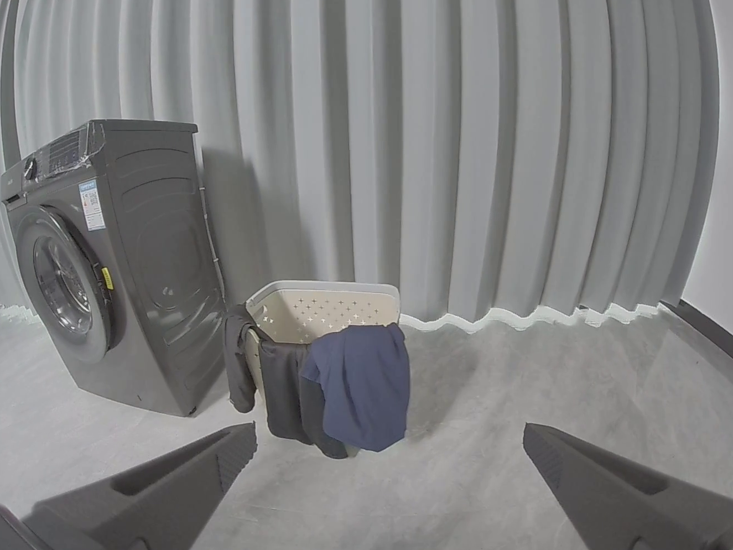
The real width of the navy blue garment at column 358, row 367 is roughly 17.3 cm.
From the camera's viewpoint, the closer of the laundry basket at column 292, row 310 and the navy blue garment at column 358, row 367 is the navy blue garment.
